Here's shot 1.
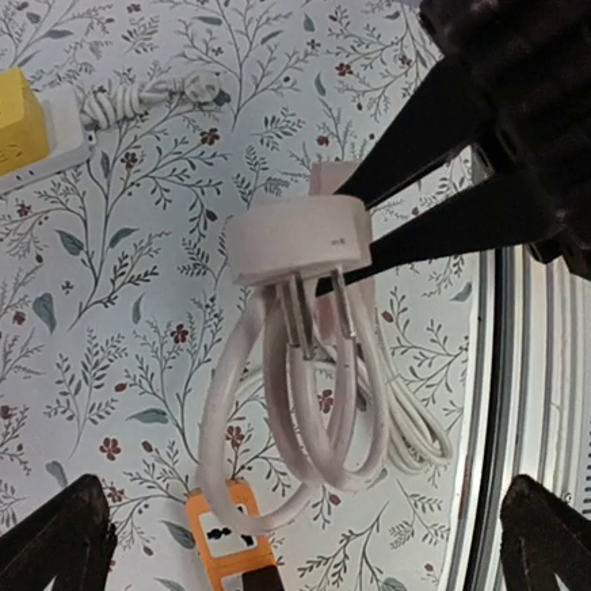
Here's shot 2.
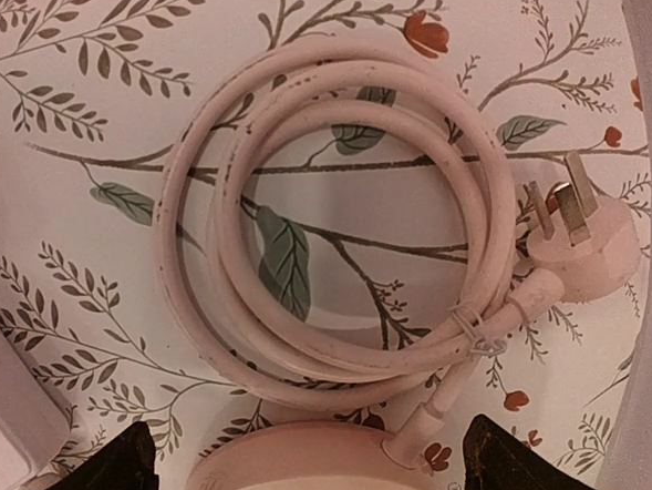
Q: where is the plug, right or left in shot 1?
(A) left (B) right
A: A
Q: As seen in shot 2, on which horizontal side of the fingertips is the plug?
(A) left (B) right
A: B
